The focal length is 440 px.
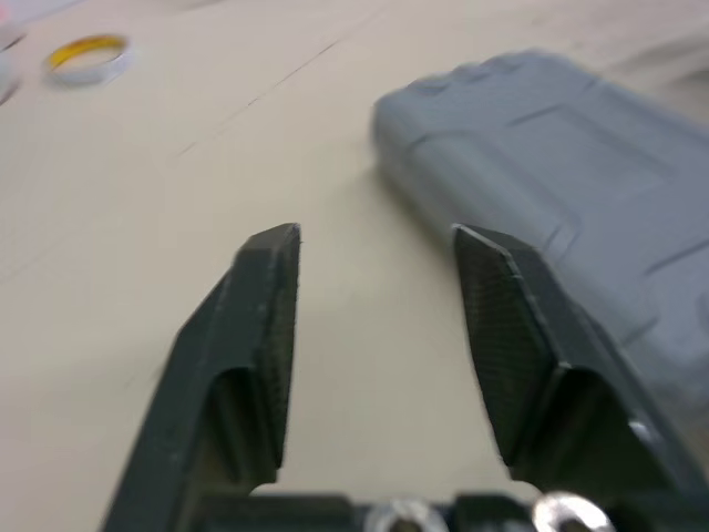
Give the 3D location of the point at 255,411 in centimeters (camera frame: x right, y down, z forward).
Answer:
(-1.4, 2.1, 6.2)

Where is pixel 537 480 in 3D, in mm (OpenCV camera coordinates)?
(29, 34, 67)

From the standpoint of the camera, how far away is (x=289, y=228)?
0.089m

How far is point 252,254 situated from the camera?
7.4cm

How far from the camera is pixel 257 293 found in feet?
0.216

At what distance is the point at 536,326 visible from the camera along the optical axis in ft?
0.200

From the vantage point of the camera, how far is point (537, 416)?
2.45 inches

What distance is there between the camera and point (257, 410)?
62 millimetres

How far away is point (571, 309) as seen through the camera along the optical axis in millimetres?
63

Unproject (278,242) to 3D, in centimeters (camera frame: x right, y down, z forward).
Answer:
(-1.4, -0.4, 7.9)

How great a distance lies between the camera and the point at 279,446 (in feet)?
0.229

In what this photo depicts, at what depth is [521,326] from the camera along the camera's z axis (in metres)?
0.063
